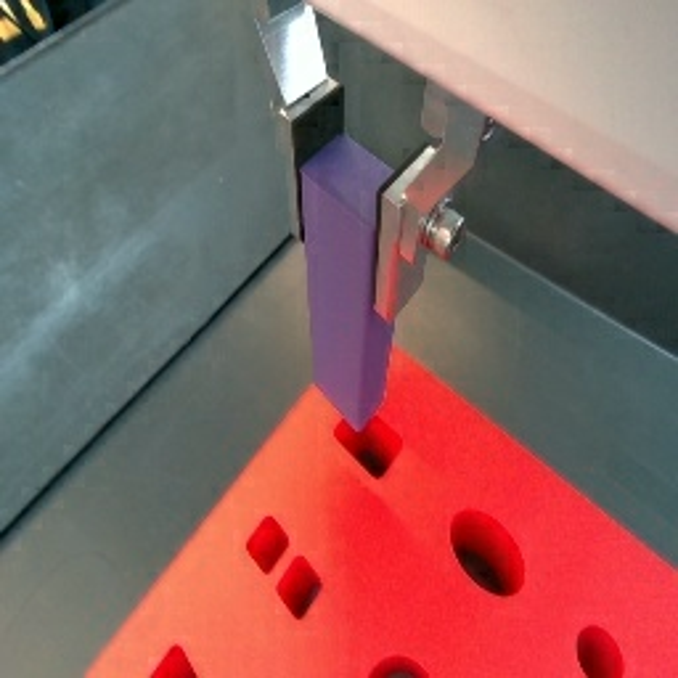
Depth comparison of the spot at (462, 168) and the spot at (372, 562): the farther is the spot at (372, 562).
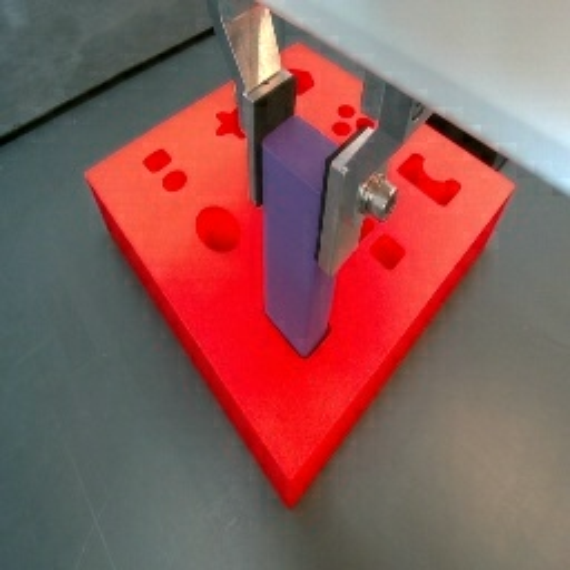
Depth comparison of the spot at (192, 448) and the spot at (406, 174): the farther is the spot at (406, 174).
